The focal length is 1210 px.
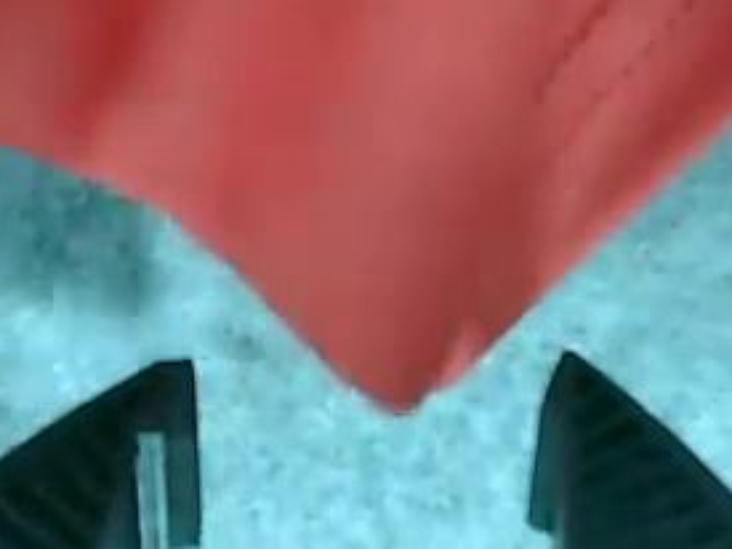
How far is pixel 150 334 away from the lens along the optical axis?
0.159 m

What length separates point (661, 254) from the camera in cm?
16.0

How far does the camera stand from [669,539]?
0.334 ft

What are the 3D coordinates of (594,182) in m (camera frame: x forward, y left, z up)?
(0.154, -0.028, 0.012)

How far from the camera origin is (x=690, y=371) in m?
0.170

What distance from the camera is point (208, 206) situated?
0.491 feet

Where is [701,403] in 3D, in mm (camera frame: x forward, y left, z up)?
(174, -45, -17)

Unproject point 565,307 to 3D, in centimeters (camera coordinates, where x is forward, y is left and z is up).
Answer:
(16.4, -2.6, -0.4)

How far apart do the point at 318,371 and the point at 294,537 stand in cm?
2.8

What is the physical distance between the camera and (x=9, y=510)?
104 millimetres

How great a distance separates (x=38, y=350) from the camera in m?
0.157

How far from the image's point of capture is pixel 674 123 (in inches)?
5.91

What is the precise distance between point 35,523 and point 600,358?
0.289ft

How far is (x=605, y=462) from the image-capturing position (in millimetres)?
112

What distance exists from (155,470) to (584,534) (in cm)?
4.1
